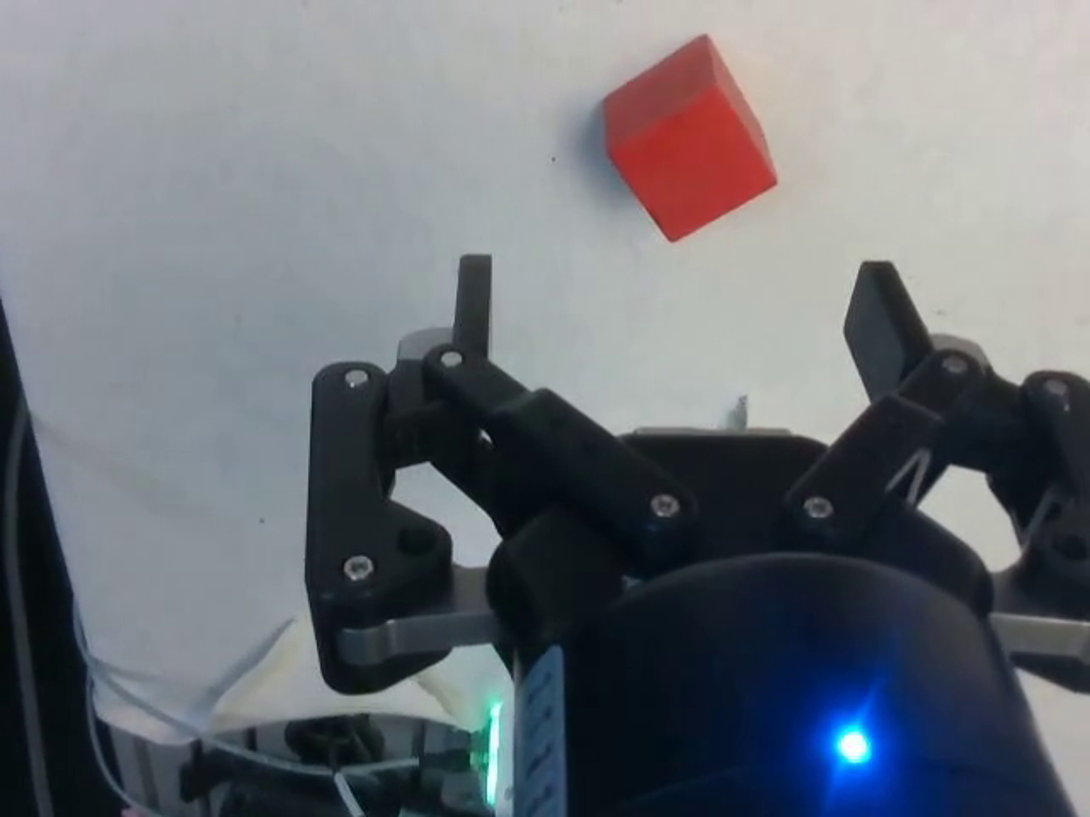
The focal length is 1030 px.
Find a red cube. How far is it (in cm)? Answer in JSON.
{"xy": [687, 145], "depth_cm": 39.5}
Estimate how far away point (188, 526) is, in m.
0.620
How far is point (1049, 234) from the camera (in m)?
0.472
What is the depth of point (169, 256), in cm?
49.8
